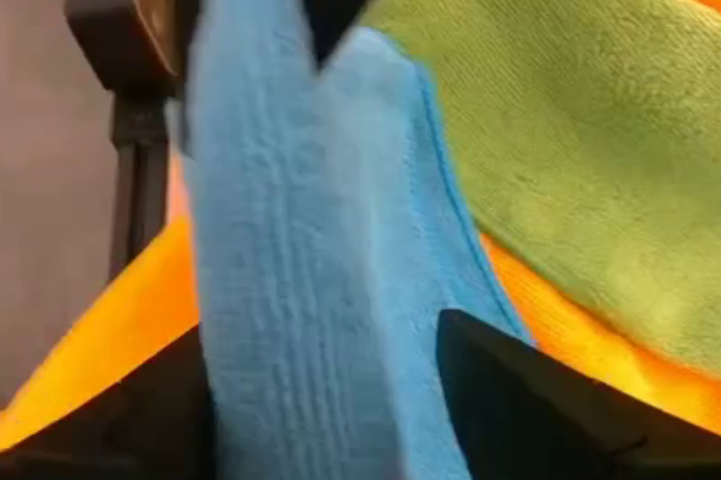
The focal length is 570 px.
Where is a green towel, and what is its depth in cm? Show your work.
Position in the image: (655, 134)
Edge pixels: (570, 295), (713, 13)
Apparent size = sqrt((713 - 570)^2 + (295 - 13)^2) = 316 px
Actual size: about 9.8 cm
Depth = focal length * actual size / apparent size = 570 * 9.8 / 316 = 17.7 cm
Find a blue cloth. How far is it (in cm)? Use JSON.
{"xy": [338, 248], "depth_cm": 7.5}
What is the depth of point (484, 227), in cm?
19.2
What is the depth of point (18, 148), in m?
1.201
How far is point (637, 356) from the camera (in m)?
0.180
